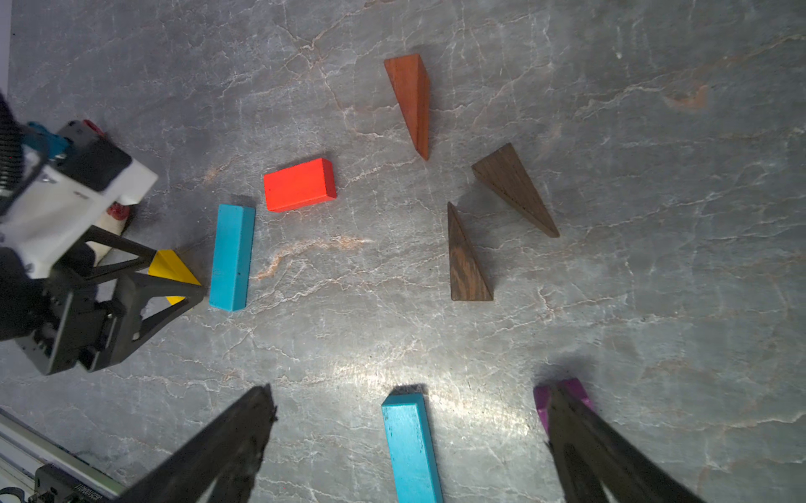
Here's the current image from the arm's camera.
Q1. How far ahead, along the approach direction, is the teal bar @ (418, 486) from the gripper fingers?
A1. Approx. 46 mm.

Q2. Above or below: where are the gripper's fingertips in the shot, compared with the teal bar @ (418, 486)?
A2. Above.

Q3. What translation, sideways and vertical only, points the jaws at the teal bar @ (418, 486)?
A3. 9 mm right and 145 mm down.

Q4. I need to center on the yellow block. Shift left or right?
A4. Left.

